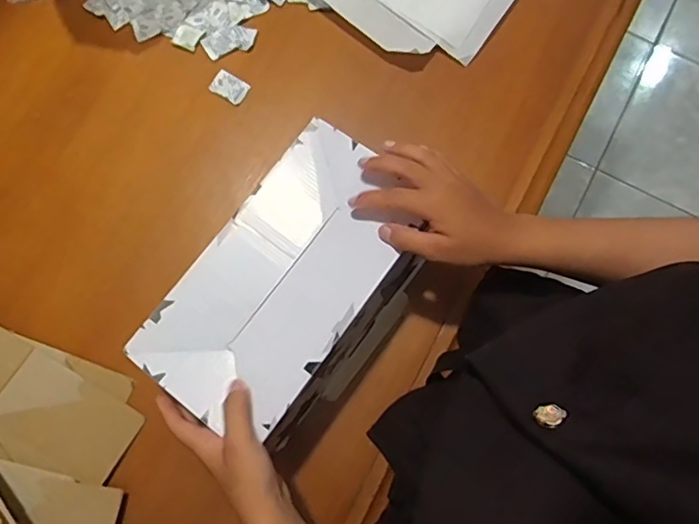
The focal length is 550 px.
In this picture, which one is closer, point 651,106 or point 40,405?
point 40,405

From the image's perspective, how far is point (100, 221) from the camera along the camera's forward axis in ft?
2.005

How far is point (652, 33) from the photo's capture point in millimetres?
1416

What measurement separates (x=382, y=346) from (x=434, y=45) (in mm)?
346

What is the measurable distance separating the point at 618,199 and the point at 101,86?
1.225m

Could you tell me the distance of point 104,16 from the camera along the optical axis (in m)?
0.647

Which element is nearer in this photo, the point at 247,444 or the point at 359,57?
the point at 247,444

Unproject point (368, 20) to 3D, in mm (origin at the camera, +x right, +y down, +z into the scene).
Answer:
(21, -274, 621)

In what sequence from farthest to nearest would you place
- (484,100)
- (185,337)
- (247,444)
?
(484,100) > (185,337) > (247,444)

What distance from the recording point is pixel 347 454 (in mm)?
559

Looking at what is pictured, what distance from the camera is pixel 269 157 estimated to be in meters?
0.619

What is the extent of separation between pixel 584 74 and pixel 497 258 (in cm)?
30.7

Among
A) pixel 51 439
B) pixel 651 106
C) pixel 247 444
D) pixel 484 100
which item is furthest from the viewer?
pixel 651 106

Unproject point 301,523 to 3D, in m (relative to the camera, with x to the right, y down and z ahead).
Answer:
(-0.037, 0.199, 0.418)

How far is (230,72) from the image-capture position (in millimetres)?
635

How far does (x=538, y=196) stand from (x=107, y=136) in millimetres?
495

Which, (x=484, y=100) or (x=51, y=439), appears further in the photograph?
(x=484, y=100)

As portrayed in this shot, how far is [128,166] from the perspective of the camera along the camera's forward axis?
24.61 inches

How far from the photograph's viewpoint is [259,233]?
1.646 ft

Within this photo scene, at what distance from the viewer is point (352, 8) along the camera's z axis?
62.0 centimetres

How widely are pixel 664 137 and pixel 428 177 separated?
1.171 meters

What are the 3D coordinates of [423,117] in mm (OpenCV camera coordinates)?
(83, -165, 622)

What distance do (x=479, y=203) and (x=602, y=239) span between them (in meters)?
0.102
